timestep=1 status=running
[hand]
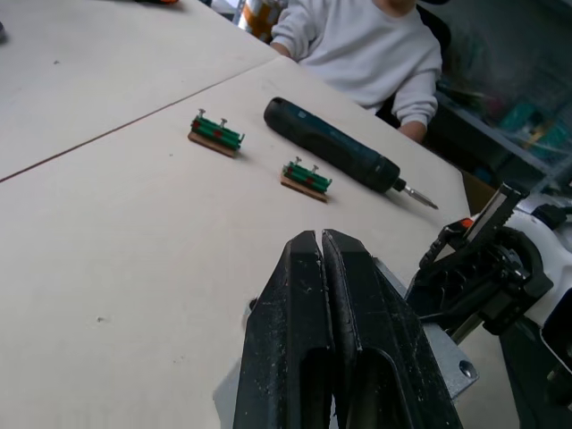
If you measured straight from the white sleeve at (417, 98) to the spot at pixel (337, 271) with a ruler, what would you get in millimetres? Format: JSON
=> {"value_mm": 1090}
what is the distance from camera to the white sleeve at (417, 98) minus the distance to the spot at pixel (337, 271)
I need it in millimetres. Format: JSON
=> {"value_mm": 961}
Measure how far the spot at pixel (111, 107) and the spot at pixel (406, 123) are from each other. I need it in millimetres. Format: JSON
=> {"value_mm": 930}
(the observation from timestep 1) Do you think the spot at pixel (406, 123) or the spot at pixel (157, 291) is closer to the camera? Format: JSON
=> {"value": "spot at pixel (157, 291)"}
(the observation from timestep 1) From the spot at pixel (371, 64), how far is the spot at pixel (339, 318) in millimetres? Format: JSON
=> {"value_mm": 1045}
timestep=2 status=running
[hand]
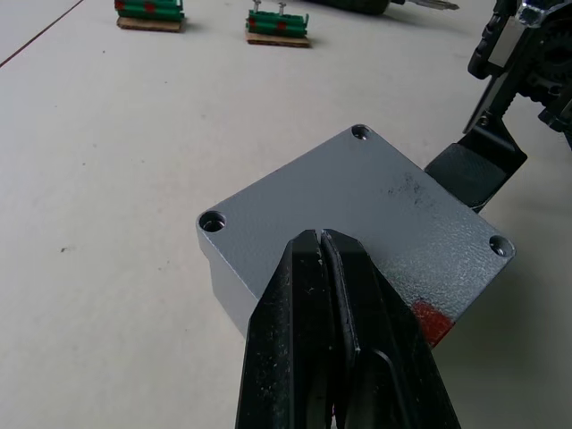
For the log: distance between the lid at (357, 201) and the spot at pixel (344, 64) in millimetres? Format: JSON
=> {"value_mm": 190}
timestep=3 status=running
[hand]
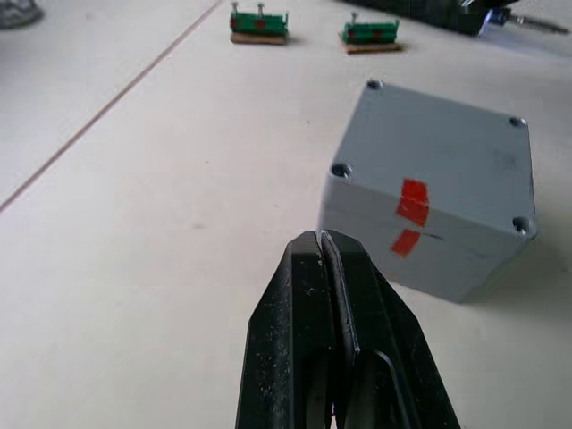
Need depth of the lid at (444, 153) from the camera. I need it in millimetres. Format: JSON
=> {"value_mm": 147}
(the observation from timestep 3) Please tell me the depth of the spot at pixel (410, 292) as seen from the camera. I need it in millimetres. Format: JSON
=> {"value_mm": 164}
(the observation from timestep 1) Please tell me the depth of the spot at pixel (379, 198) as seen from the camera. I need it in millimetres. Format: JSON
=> {"value_mm": 416}
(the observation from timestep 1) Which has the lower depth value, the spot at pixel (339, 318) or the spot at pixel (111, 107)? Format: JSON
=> {"value": "spot at pixel (339, 318)"}
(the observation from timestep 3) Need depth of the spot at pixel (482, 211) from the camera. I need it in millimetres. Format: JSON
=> {"value_mm": 129}
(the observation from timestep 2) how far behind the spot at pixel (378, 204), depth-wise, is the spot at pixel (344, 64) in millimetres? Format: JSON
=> {"value_mm": 151}
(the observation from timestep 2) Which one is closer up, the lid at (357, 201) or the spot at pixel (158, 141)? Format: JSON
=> {"value": "lid at (357, 201)"}
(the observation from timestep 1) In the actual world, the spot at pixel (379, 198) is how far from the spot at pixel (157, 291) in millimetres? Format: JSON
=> {"value_mm": 288}
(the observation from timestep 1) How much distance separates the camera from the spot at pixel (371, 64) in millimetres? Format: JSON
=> {"value_mm": 988}
